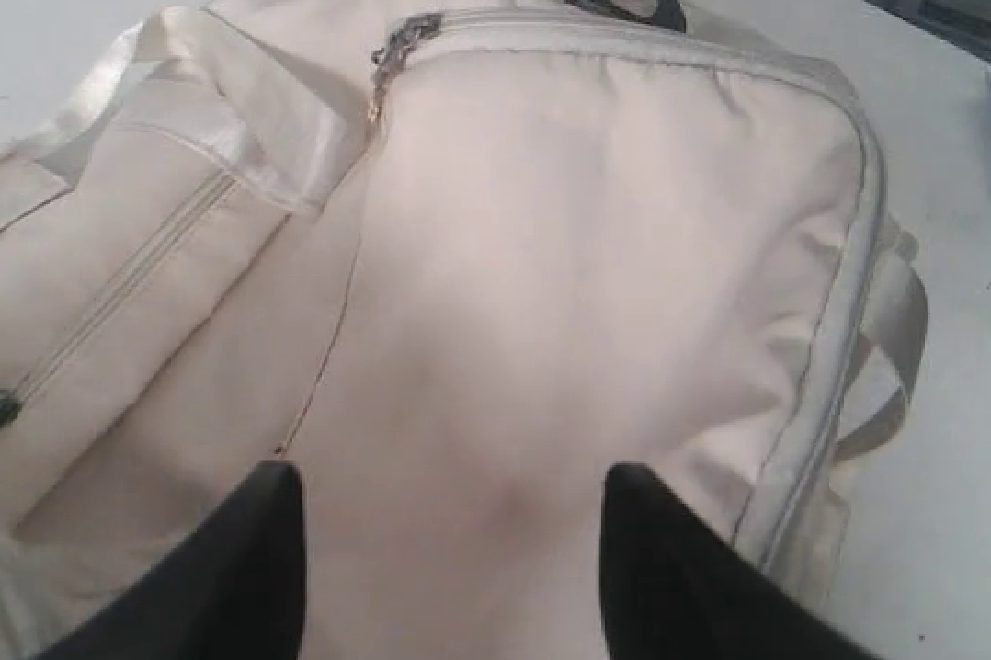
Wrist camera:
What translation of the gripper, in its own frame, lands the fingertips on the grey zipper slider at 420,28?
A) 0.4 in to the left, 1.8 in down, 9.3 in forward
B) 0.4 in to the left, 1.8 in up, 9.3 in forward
B
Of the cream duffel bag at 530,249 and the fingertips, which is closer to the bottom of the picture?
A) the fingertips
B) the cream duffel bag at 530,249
A
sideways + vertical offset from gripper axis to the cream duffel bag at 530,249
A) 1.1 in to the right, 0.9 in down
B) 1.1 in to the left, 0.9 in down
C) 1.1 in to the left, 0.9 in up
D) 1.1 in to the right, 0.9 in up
A
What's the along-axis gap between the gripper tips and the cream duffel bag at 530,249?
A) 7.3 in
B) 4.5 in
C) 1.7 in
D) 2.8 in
A
